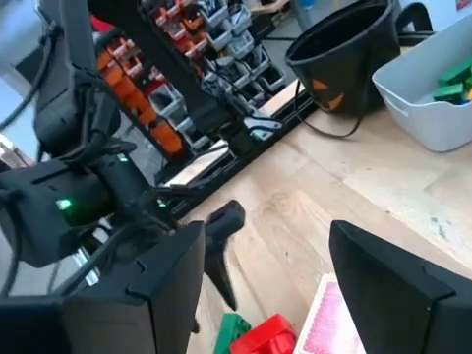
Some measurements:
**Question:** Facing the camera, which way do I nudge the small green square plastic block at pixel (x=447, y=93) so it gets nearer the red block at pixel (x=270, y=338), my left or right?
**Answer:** right

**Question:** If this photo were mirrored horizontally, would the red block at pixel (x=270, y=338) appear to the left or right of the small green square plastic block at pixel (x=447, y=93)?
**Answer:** right

